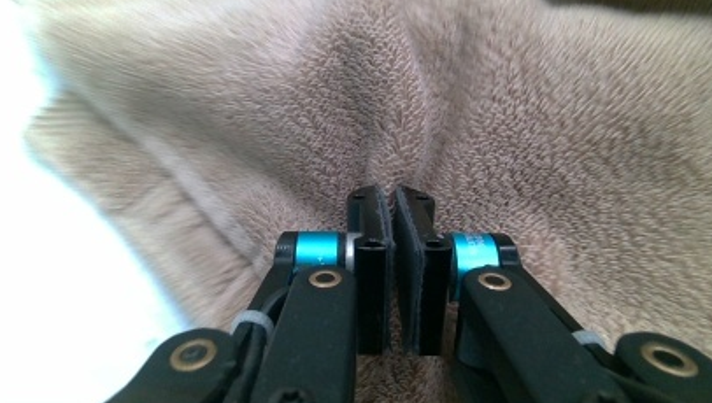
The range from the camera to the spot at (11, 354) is eleven centimetres.
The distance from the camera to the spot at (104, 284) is twelve centimetres.
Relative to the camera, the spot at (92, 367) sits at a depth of eleven centimetres.
